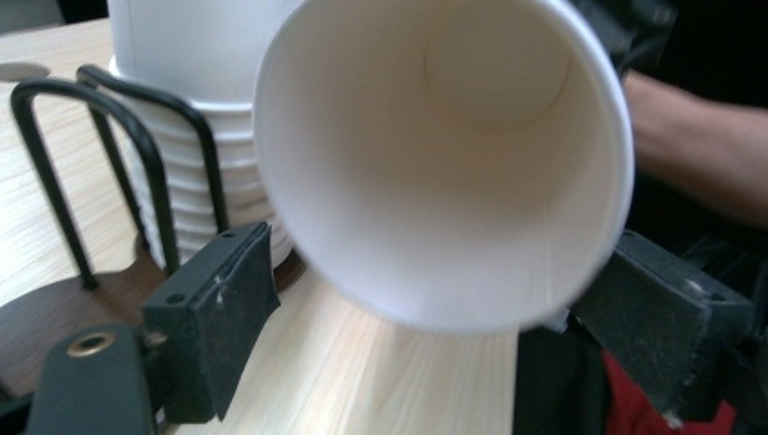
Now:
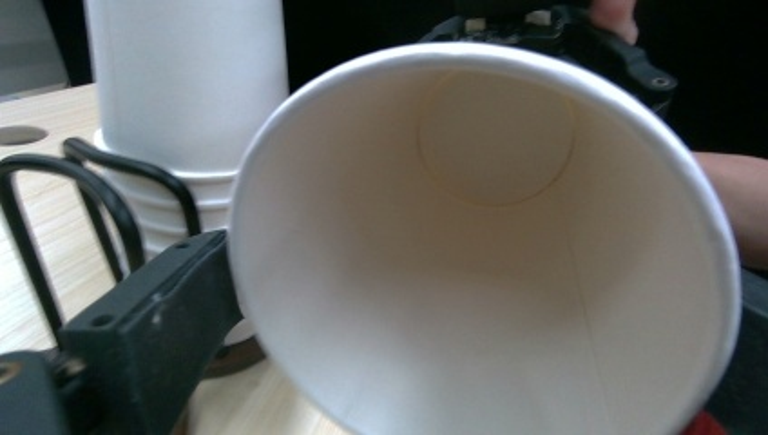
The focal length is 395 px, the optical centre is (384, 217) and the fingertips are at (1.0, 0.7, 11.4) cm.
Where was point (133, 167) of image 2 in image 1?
[150, 96]
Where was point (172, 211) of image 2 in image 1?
[191, 144]
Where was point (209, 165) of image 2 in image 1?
[226, 96]
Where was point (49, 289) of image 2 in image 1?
[72, 221]
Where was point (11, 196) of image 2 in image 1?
[32, 126]
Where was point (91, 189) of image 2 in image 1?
[110, 114]
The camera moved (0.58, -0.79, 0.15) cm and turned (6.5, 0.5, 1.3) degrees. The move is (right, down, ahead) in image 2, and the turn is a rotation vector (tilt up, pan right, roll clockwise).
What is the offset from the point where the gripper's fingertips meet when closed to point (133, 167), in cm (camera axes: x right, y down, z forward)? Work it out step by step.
In image 1: (150, 96)
Lens distortion: small
With the camera's turn undone = (150, 96) rotated by (-6.5, -0.5, -1.3) degrees = (150, 148)
Parallax in y = 148 - 167 = -19 px
Pixels from centre = 148 - 217 = -69 px
Depth = (focal length × move down - pixels from centre × move ahead) / parallax = (395 × (-0.79) - (-69) × 0.15) / (-19) = (-312.05 - (-10.35)) / (-19) = -301.7 / (-19) = 15.9 cm
Right of the camera = (x - centre x) × depth / focal length = (133 - 384) × 15.9 / 395 = -10.1 cm
Down from the camera = (y - centre y) × depth / focal length = (167 - 217) × 15.9 / 395 = -2.0 cm
From the fingertips = (right, down, depth) - fingertips = (-10.1, -2.0, 15.9) - (1.0, 0.7, 11.4) = (-11.1, -2.7, 4.5) cm
Between the fingers? no
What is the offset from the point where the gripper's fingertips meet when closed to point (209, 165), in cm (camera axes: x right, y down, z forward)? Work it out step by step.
In image 1: (226, 96)
Lens distortion: small
With the camera's turn undone = (226, 96) rotated by (-6.5, -0.5, -1.3) degrees = (224, 147)
Parallax in y = 147 - 165 = -18 px
Pixels from centre = 147 - 217 = -70 px
Depth = (focal length × move down - pixels from centre × move ahead) / parallax = (395 × (-0.79) - (-70) × 0.15) / (-18) = (-312.05 - (-10.5)) / (-18) = -301.55 / (-18) = 16.8 cm
Right of the camera = (x - centre x) × depth / focal length = (209 - 384) × 16.8 / 395 = -7.4 cm
Down from the camera = (y - centre y) × depth / focal length = (165 - 217) × 16.8 / 395 = -2.2 cm
From the fingertips = (right, down, depth) - fingertips = (-7.4, -2.2, 16.8) - (1.0, 0.7, 11.4) = (-8.4, -2.9, 5.4) cm
Between the fingers? no
